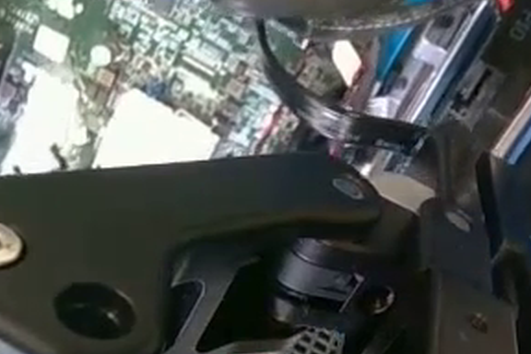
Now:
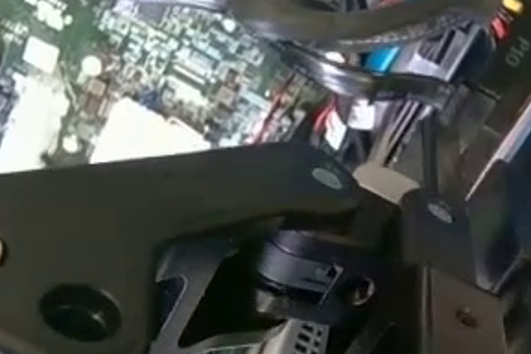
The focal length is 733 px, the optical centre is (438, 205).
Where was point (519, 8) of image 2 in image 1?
out of view
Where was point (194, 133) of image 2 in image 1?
[202, 126]
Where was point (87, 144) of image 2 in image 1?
[95, 136]
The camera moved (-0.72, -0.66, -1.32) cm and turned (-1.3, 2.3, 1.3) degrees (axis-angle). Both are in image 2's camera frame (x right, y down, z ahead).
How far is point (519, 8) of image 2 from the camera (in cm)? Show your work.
Match in image 1: out of view, so can't triangulate
Depth ≈ 16.7 cm
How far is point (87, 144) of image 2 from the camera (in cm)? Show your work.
Match in image 1: (95, 136)
Lens distortion: small
With the camera's turn undone = (95, 136) rotated by (1.3, -2.3, -1.3) degrees = (56, 126)
Shift in x = 56 - 87 = -31 px
Pixels from centre = 56 - 438 = -382 px
Depth = (focal length × move right - pixels from centre × move ahead) / shift = (733 × (-0.72) - (-382) × (-1.32)) / (-31) = (-527.76 - 504.24) / (-31) = -1032 / (-31) = 33.3 cm
